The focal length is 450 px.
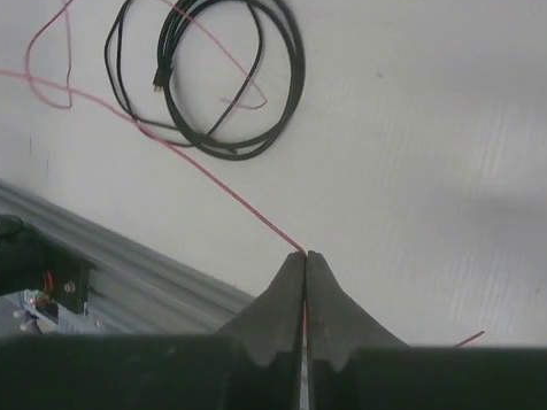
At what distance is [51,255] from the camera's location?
1.883 ft

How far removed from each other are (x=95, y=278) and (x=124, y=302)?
0.056 metres

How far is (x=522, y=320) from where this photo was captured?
0.914 ft

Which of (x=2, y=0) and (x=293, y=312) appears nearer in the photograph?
(x=293, y=312)

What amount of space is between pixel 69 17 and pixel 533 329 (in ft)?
1.797

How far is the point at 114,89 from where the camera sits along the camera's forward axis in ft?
1.582

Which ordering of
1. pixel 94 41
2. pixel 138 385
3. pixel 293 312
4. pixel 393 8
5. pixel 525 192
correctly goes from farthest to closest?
pixel 94 41 > pixel 393 8 > pixel 525 192 > pixel 293 312 > pixel 138 385

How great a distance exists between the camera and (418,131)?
305 millimetres

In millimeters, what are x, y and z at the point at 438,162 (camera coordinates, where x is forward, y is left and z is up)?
(300, -113, 29)

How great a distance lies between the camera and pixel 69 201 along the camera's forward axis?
0.558m

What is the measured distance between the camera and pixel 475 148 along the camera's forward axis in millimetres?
285

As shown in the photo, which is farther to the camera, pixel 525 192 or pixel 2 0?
pixel 2 0

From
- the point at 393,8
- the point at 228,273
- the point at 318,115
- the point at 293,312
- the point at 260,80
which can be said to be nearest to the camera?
the point at 293,312

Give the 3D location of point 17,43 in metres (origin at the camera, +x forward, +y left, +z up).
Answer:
(0.587, 0.320, 0.203)

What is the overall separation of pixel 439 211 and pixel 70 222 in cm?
44.5

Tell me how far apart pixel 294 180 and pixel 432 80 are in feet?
0.431

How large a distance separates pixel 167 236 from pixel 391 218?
240 mm

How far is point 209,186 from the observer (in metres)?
0.423

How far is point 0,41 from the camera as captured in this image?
2.009 feet

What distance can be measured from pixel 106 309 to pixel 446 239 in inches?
15.84

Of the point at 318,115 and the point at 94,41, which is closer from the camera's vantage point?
the point at 318,115

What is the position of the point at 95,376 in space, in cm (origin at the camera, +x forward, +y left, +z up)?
(3.3, 1.3, -1.2)

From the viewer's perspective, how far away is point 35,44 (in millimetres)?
564
